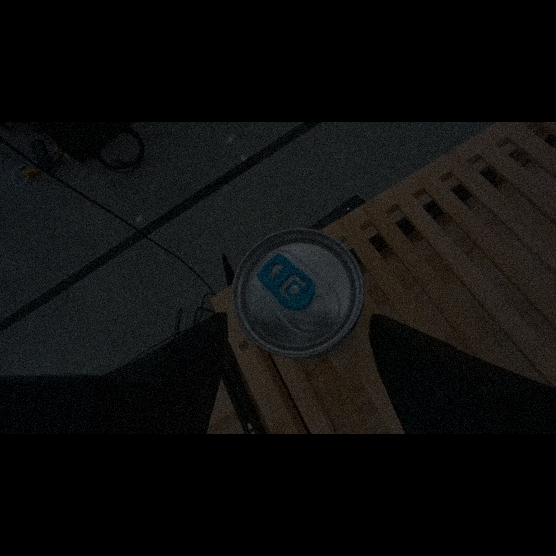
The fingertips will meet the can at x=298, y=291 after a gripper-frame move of 0.3 cm left, 1.5 cm up and 0.4 cm forward.
